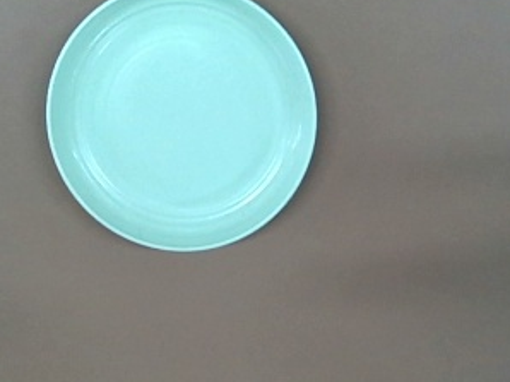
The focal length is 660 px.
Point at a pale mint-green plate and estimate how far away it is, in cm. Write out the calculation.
Location: (182, 101)
Edge pixels: (47, 116), (315, 116)
Size in pixels = 315 - 47 = 268 px
Physical size ≈ 19.8 cm
Distance from the camera = focal length × physical size / size in pixels = 660 × 19.8 / 268 = 48.8 cm
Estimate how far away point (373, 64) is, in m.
0.502
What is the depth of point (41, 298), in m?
0.554
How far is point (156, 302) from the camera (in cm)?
55.5
